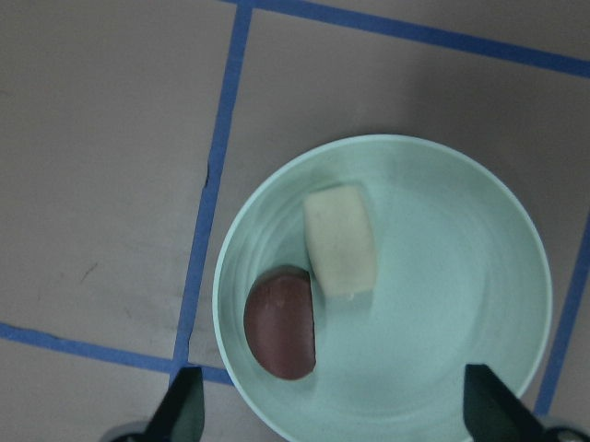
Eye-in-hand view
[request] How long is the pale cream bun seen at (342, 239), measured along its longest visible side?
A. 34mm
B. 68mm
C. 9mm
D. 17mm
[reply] B
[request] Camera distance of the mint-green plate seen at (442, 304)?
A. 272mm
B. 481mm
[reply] A
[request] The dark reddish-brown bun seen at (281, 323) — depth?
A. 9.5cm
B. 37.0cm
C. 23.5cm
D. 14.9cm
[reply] C
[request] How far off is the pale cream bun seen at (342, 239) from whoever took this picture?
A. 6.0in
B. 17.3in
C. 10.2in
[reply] C
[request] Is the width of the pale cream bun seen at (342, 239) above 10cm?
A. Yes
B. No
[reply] B
